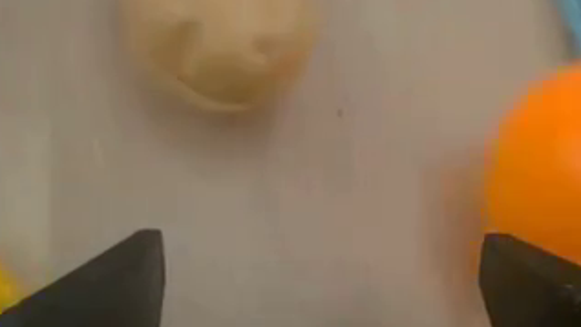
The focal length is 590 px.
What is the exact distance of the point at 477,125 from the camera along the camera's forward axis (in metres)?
0.17

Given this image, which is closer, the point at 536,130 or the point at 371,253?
the point at 536,130

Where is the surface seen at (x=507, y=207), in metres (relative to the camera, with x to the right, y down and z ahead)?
(0.047, 0.010, 0.132)

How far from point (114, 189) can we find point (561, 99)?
0.330ft

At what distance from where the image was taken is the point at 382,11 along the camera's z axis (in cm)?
17.4

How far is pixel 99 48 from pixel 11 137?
0.104ft

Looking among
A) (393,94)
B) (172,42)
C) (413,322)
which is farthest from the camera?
(393,94)

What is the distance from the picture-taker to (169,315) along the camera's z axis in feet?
0.43

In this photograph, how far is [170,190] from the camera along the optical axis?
0.465 feet

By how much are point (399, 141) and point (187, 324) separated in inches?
2.87

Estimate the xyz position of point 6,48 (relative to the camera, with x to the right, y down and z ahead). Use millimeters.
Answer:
(-71, -29, 144)

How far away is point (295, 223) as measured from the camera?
14.7 cm

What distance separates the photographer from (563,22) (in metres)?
0.19

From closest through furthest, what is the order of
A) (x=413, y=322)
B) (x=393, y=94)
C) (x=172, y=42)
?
1. (x=172, y=42)
2. (x=413, y=322)
3. (x=393, y=94)

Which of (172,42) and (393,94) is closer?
(172,42)

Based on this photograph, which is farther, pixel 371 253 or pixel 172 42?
pixel 371 253

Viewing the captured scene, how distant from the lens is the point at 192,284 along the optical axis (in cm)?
13.6

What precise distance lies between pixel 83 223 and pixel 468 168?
0.331ft

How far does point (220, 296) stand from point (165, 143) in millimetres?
40

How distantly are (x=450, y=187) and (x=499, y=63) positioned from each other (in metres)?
0.04

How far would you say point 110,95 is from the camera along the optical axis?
14.6cm

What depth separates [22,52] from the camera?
145 mm

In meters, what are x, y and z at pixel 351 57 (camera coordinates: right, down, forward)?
(0.017, -0.029, 0.167)
